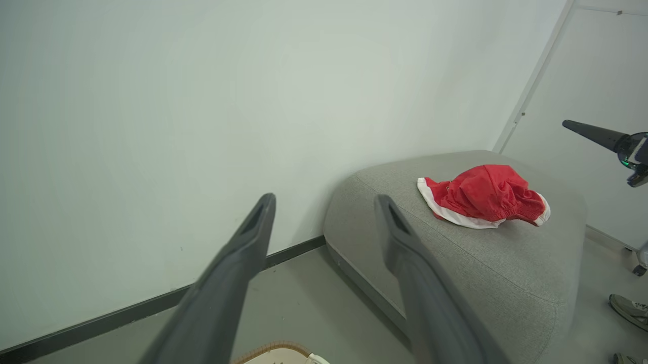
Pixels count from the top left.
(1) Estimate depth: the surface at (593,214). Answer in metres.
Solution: 1.398 metres.
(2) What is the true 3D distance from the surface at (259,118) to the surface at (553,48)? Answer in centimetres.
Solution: 185.0 centimetres.
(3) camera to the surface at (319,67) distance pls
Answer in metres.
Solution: 0.519 metres.
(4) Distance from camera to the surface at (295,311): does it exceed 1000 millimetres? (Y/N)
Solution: N.
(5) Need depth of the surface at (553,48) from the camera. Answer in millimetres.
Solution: 1358 millimetres.
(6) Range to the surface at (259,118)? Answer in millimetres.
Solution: 493 millimetres.
